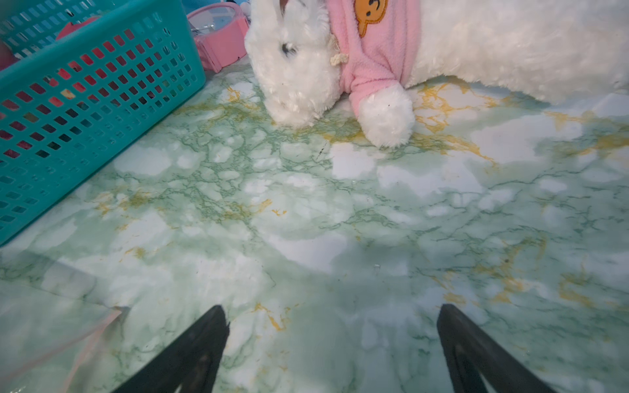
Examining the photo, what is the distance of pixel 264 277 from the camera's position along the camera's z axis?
0.168m

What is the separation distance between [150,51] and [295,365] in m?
0.302

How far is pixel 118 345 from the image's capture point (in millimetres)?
158

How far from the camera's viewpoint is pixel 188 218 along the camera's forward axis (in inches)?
7.96

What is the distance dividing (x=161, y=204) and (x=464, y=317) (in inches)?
9.90

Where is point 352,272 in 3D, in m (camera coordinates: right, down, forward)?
(0.019, 0.055, 0.162)

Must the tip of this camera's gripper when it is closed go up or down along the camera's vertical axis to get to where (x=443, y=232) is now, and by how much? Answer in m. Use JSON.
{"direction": "up", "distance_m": 0.022}

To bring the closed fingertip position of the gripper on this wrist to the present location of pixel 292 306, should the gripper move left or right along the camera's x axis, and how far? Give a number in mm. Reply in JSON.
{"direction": "left", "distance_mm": 25}

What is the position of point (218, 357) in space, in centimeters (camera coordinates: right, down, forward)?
(-4.4, 6.2, 8.8)

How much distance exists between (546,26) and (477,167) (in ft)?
0.327

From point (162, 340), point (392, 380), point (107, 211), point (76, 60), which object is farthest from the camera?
point (107, 211)

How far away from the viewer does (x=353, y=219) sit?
181 mm

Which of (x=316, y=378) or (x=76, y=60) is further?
(x=76, y=60)

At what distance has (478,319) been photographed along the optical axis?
0.139 m

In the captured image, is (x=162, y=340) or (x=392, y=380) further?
(x=162, y=340)

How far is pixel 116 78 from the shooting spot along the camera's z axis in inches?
8.52

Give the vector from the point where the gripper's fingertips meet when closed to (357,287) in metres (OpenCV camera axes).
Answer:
(0.022, 0.013, 0.061)

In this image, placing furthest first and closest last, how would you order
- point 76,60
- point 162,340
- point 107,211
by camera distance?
point 107,211 → point 76,60 → point 162,340

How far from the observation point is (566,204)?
0.166 m

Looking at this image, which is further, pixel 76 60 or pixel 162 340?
pixel 76 60

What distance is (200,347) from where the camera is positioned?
0.076 meters

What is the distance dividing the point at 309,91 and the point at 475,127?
160mm

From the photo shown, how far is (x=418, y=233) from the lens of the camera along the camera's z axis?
0.556 feet

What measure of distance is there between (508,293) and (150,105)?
37.6 centimetres

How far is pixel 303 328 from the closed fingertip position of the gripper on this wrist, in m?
0.066

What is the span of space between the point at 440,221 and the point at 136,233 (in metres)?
0.266

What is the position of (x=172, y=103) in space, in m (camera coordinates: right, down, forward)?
(-0.193, -0.103, 0.274)
